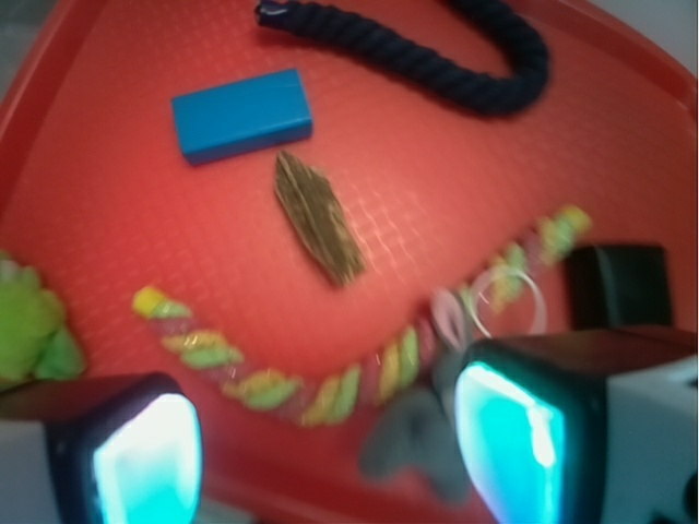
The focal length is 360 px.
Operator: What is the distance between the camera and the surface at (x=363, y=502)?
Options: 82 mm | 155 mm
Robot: 155 mm
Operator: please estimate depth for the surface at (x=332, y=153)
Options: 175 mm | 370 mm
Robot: 175 mm
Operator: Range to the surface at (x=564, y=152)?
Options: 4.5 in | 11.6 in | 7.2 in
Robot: 7.2 in
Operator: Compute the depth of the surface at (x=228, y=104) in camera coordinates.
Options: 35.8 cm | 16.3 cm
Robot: 16.3 cm
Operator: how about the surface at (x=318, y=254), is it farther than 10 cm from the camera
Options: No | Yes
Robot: Yes
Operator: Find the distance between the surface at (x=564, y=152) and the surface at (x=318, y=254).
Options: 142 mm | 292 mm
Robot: 142 mm
